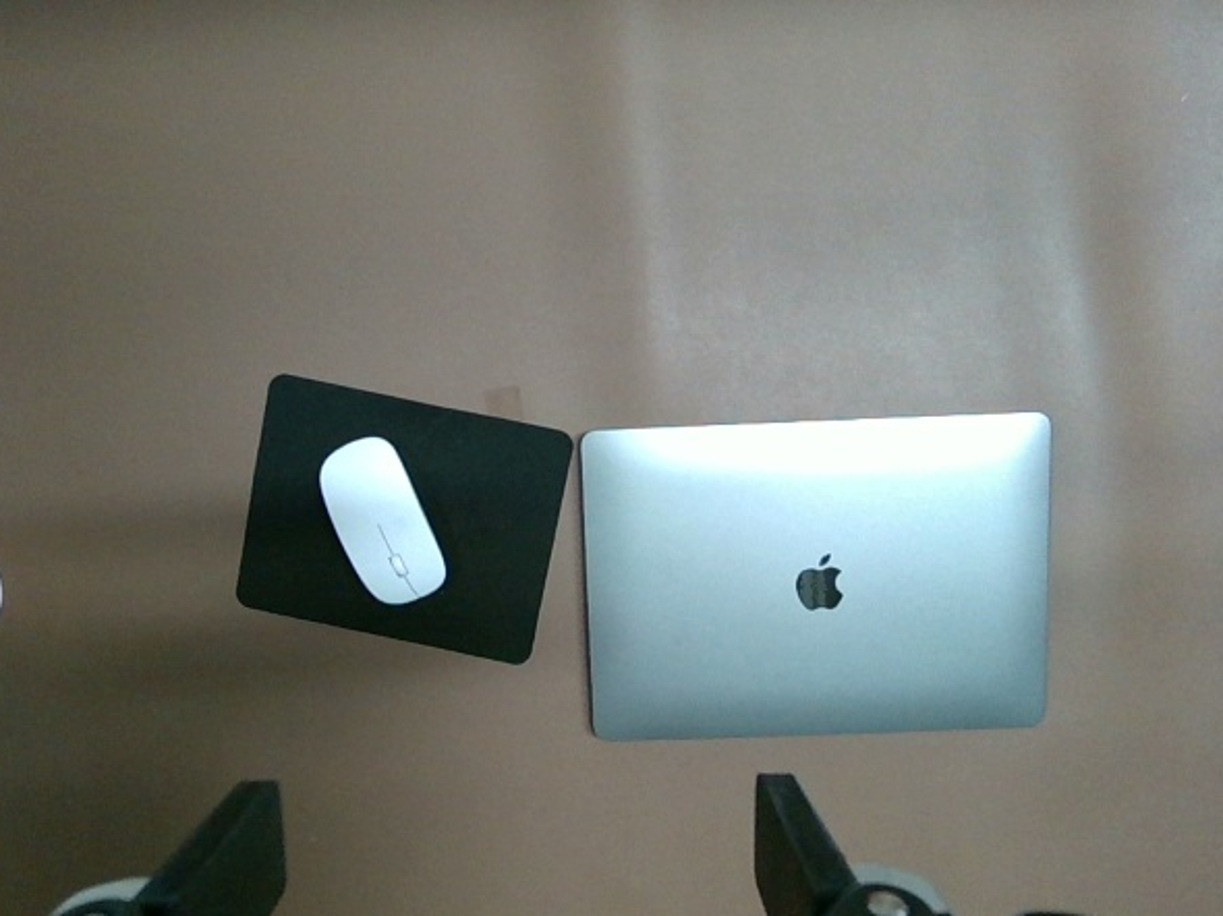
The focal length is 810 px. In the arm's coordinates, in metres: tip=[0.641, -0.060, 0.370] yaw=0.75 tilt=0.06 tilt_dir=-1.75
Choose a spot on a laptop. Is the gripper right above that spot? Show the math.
Laptop: pixel (813, 577)
Going straight down, the gripper lands at: (584, 519)
Gap right in the image ~ 0.149 m
Gap up in the image ~ -0.039 m
Image right, in the arm's axes = (cos(yaw), sin(yaw)) = (cos(0.75), sin(0.75)) = (0.732, 0.682)
Image up, in the arm's axes = (-sin(yaw), cos(yaw)) = (-0.682, 0.732)
Move = gap right * image right + gap up * image up = 0.149 * (0.732, 0.682) + (-0.039) * (-0.682, 0.732) = (0.136, 0.073) m
New position = tip + move = (0.641, -0.060) + (0.136, 0.073) = (0.777, 0.013) m
Length of the move = sqrt(0.136**2 + 0.073**2) = 0.154 m
Lined up (within 0.02 m)? 0.154 >= 0.02, so no
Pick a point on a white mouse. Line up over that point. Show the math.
White mouse: pixel (376, 514)
Going straight down, the gripper lands at: (584, 519)
Gap right in the image ~ -0.133 m
Gap up in the image ~ 0.007 m
Image right, in the arm's axes = (cos(yaw), sin(yaw)) = (cos(0.75), sin(0.75)) = (0.732, 0.682)
Image up, in the arm's axes = (-sin(yaw), cos(yaw)) = (-0.682, 0.732)
Move = gap right * image right + gap up * image up = -0.133 * (0.732, 0.682) + 0.007 * (-0.682, 0.732) = (-0.102, -0.086) m
New position = tip + move = (0.641, -0.060) + (-0.102, -0.086) = (0.539, -0.146) m
Length of the move = sqrt((-0.102)**2 + (-0.086)**2) = 0.133 m
Lined up before moving (within 0.02 m)? 0.133 >= 0.02, so no
